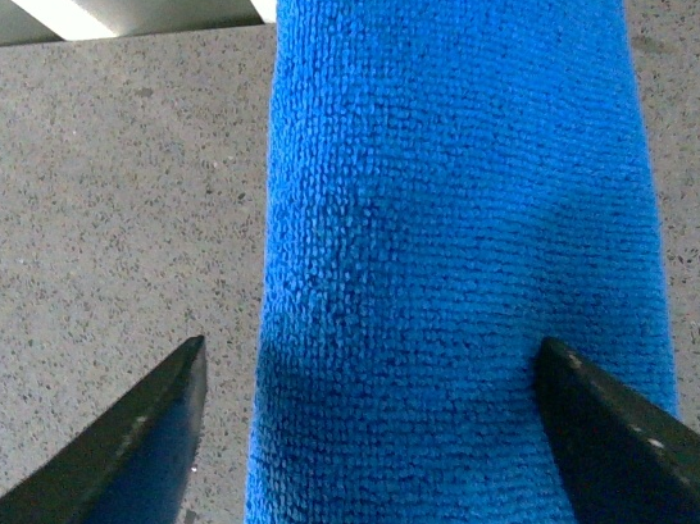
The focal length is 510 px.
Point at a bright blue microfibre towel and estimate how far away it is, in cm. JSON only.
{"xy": [459, 244], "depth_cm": 9.7}
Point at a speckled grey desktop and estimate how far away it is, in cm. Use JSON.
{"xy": [75, 217], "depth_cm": 31.3}
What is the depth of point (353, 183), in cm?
9.6
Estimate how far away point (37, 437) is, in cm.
29.0
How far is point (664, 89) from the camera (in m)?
0.239
